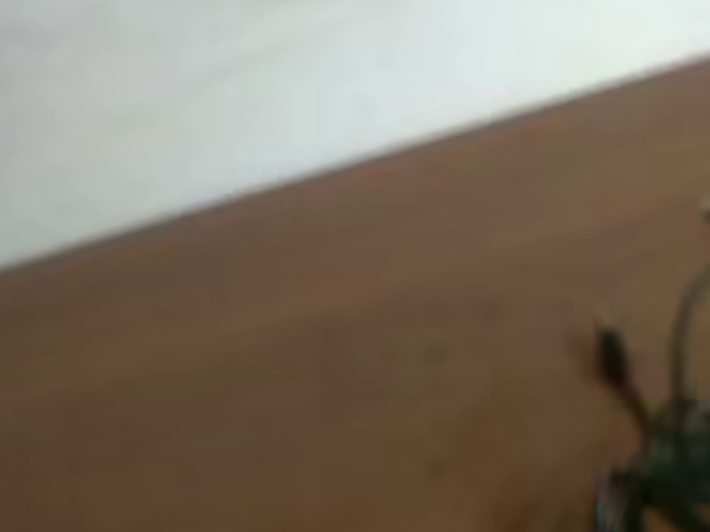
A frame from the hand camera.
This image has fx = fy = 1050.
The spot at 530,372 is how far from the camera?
Looks like 471 mm.
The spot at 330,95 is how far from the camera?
Looks like 652 mm.
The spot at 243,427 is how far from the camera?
Looks like 481 mm.
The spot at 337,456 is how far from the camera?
Looks like 453 mm.
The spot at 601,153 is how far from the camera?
Looks like 617 mm.
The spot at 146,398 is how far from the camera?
Looks like 514 mm.
